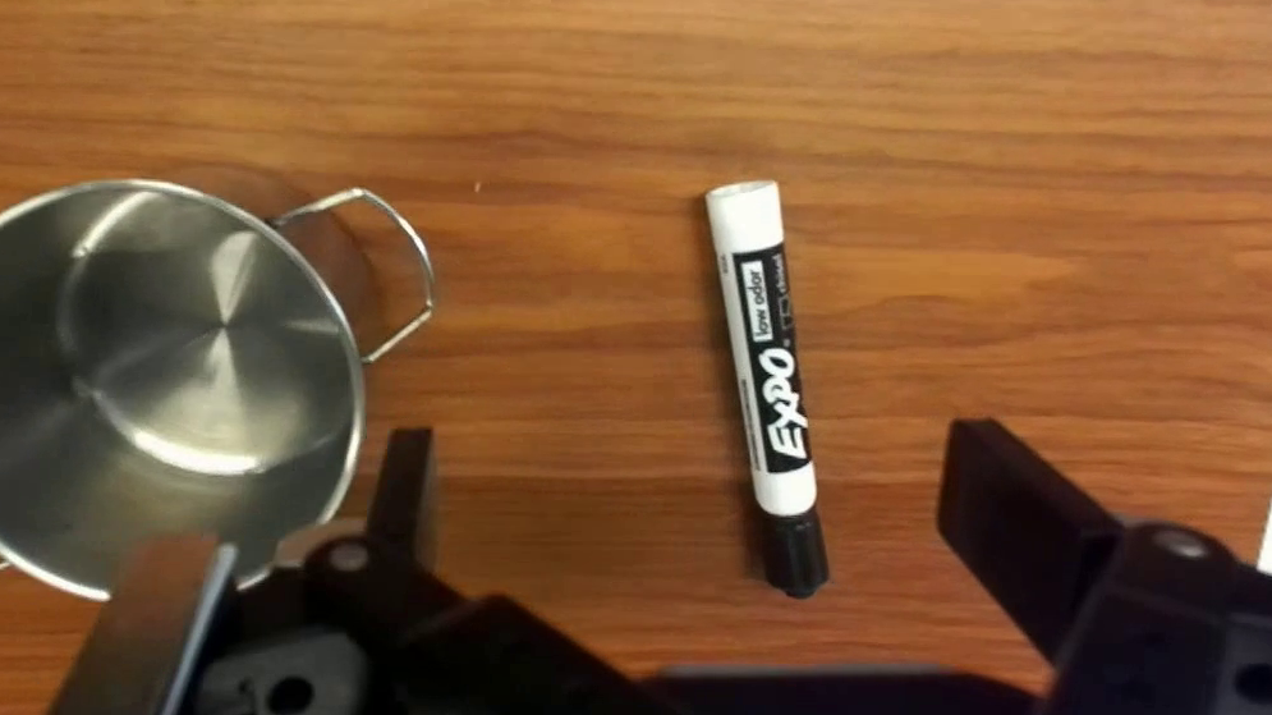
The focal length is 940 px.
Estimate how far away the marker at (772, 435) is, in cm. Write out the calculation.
True span ≈ 12.5 cm
Endpoints: (740, 183), (793, 596)
Span in pixels = √((793 − 740)² + (596 − 183)²) = 416 px
Distance from the camera = focal length × true span / span in pixels = 940 × 12.5 / 416 = 28.2 cm
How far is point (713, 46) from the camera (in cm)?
25.3
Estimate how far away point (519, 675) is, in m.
0.085
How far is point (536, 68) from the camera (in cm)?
25.3
